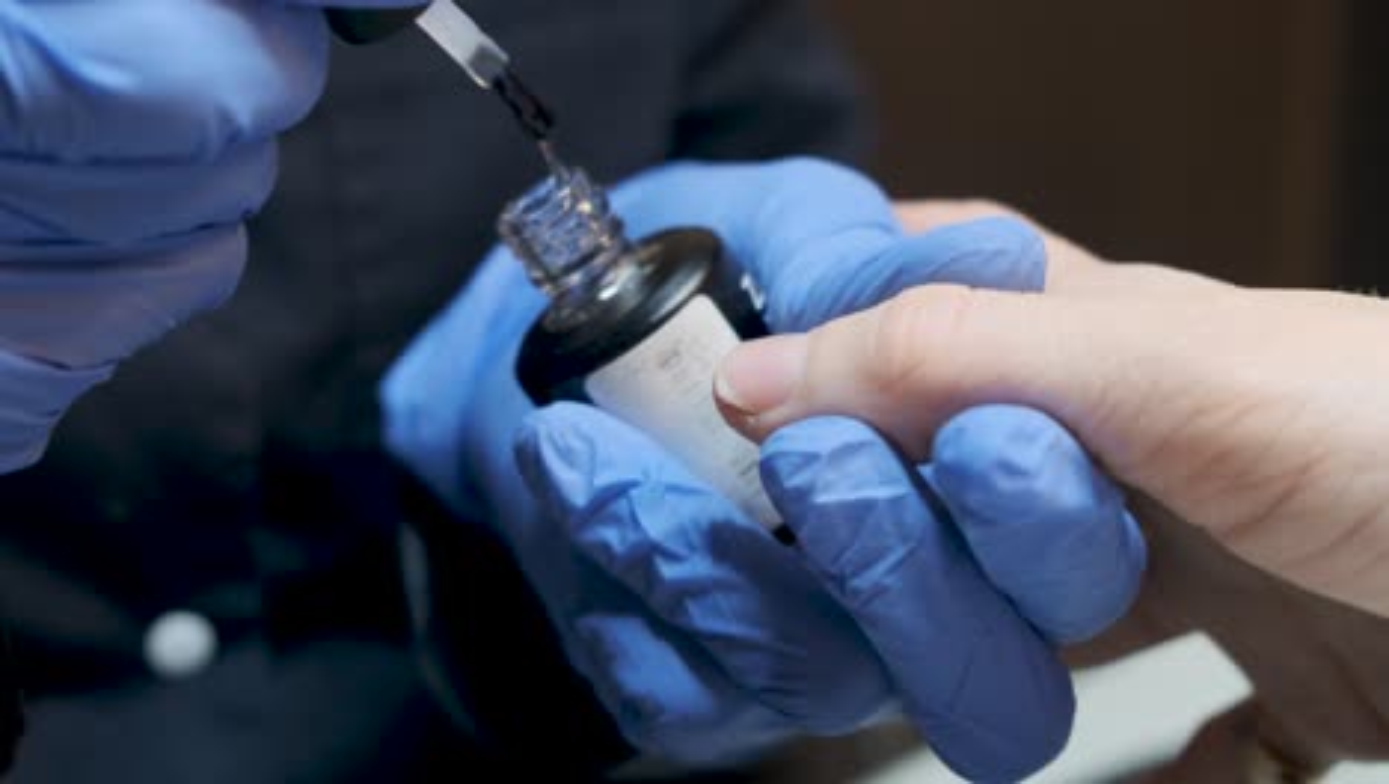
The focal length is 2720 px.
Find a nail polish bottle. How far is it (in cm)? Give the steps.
Location: (636, 328)
Opposite edges: (535, 188), (787, 533)
Apparent size = sqrt((787 - 535)^2 + (533 - 188)^2) = 427 px
Real size: about 5.9 cm
Depth = focal length * real size / apparent size = 2720 * 5.9 / 427 = 37.6 cm
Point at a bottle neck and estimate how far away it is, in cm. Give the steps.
Location: (568, 242)
Opposite edges: (541, 182), (598, 304)
Apparent size = sqrt((598 - 541)^2 + (304 - 182)^2) = 135 px
Real size: about 1.9 cm
Depth = focal length * real size / apparent size = 2720 * 1.9 / 135 = 38.3 cm
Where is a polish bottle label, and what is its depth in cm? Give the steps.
Location: (687, 402)
Opposite edges: (648, 337), (767, 527)
Apparent size = sqrt((767 - 648)^2 + (527 - 337)^2) = 224 px
Real size: about 3.1 cm
Depth = focal length * real size / apparent size = 2720 * 3.1 / 224 = 37.6 cm
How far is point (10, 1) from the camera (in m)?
0.325
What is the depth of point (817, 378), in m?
0.353
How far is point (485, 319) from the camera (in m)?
0.450
